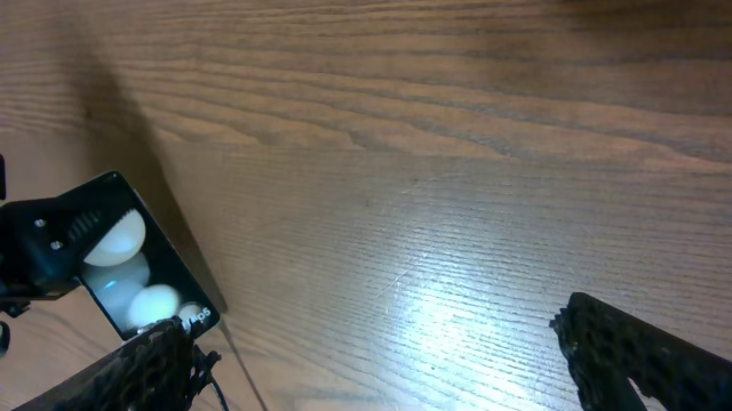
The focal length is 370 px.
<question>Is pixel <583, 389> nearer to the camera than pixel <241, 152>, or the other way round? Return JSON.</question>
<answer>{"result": "pixel <583, 389>"}</answer>
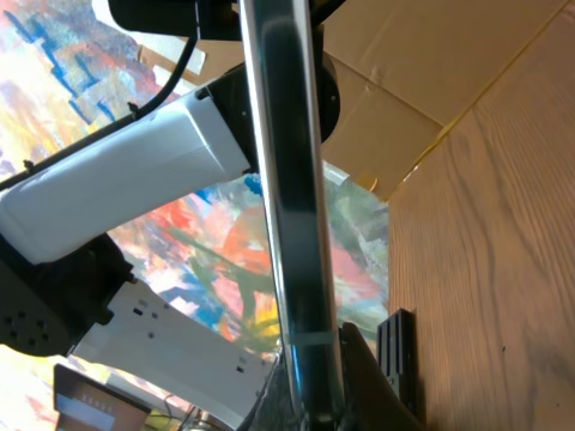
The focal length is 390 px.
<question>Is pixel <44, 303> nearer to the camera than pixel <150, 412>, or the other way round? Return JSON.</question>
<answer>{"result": "pixel <44, 303>"}</answer>
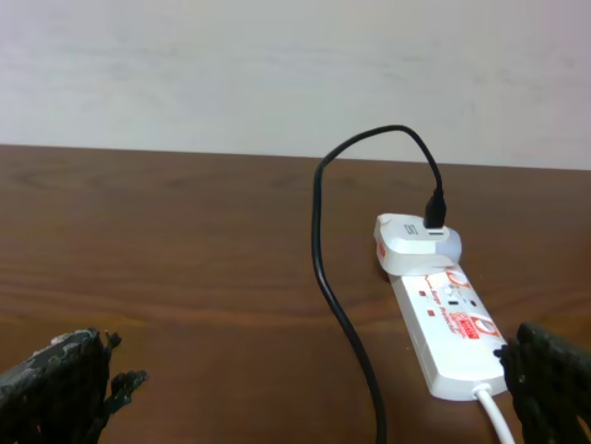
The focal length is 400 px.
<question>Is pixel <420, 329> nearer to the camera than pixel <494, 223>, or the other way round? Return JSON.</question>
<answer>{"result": "pixel <420, 329>"}</answer>
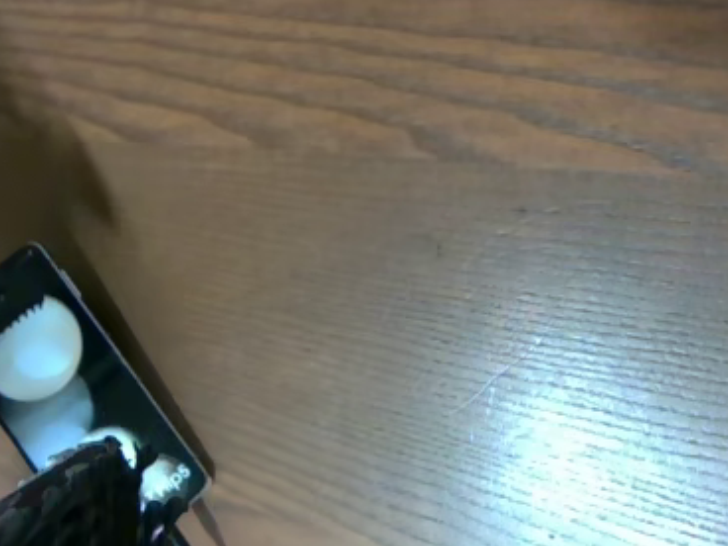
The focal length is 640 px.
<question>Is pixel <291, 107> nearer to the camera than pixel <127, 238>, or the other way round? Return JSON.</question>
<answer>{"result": "pixel <291, 107>"}</answer>
